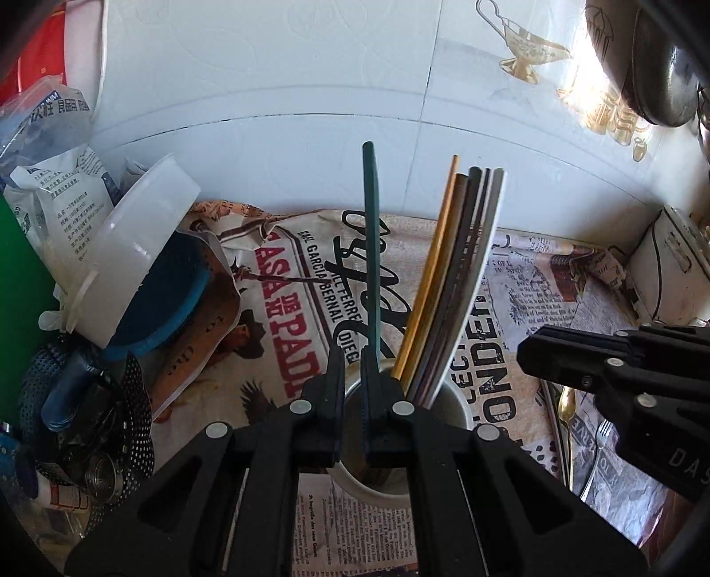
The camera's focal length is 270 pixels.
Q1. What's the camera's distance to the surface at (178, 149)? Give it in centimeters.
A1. 22.6 cm

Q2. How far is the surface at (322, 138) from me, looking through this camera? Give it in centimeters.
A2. 24.4 cm

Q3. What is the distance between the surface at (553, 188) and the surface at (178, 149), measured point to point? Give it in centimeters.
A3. 47.1 cm

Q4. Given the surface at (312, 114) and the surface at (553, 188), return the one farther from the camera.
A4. the surface at (553, 188)

